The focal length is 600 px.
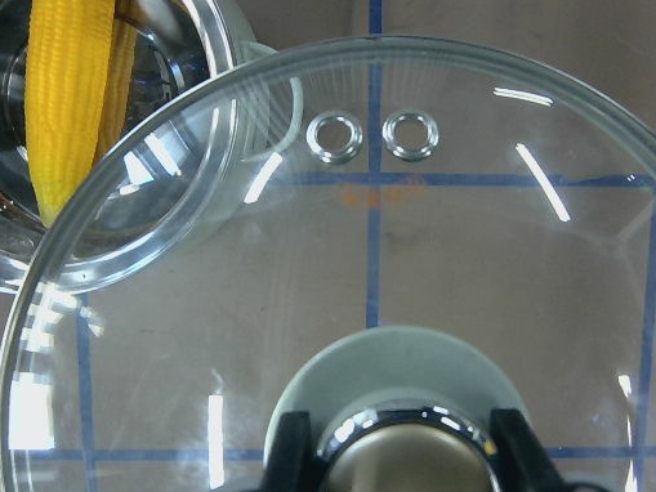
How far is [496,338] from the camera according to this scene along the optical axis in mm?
490

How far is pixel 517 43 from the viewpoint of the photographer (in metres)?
0.459

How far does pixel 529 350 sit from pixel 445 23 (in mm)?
274

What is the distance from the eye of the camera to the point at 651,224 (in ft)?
1.426

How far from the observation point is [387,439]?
13.2 cm

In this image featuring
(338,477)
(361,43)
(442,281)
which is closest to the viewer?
(338,477)

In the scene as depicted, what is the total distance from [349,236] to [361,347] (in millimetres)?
254

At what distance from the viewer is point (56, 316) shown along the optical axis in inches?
8.63

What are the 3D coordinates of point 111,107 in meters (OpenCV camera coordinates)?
(-0.152, -0.098, 0.423)

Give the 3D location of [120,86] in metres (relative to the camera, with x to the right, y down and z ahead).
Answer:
(-0.146, -0.112, 0.423)

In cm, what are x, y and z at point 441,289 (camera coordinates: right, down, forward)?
(9.2, 3.5, 48.0)

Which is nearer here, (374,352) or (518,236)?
(374,352)

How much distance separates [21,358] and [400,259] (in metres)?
0.307

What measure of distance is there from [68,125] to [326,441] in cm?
32.8

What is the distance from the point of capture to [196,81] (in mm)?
419

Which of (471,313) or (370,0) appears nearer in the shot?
(370,0)

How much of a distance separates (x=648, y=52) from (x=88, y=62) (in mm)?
418

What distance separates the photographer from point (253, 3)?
46.0 cm

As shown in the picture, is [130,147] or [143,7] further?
[143,7]

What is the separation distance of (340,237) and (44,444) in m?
0.235

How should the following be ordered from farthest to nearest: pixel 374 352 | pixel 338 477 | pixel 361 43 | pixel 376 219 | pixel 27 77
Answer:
pixel 376 219 > pixel 27 77 > pixel 361 43 > pixel 374 352 > pixel 338 477

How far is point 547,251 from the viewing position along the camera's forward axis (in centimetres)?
46.8

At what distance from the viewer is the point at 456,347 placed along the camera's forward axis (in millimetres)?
160
